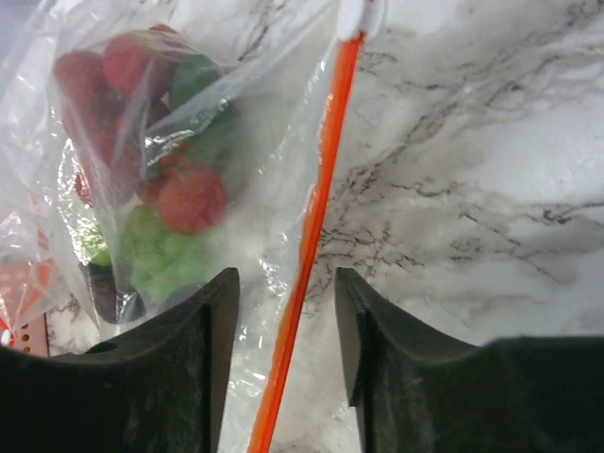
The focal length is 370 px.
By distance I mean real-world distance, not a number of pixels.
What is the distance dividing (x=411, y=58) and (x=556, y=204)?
0.095 metres

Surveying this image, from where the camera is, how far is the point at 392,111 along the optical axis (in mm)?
189

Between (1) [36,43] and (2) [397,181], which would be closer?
(2) [397,181]

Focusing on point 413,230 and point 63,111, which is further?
point 63,111

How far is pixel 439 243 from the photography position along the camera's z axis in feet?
0.582

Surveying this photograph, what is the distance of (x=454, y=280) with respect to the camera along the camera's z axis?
17.4 cm

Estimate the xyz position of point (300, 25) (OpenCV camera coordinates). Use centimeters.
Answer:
(-0.2, -12.0, 21.9)

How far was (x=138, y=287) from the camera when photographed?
24.9cm

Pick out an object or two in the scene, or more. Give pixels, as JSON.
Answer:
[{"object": "zip strip", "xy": [316, 236]}]

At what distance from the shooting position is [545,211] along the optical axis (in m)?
0.151

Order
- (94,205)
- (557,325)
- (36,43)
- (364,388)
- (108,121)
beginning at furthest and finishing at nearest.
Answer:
1. (36,43)
2. (94,205)
3. (108,121)
4. (557,325)
5. (364,388)

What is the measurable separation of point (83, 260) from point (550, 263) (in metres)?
0.288

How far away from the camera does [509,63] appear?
157mm

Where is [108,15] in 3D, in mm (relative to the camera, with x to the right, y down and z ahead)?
(-186, -202, 348)

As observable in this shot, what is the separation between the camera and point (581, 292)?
14.5cm

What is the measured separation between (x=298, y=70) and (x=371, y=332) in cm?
17.6

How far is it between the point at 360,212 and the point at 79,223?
0.661ft

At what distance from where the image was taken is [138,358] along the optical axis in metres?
0.061
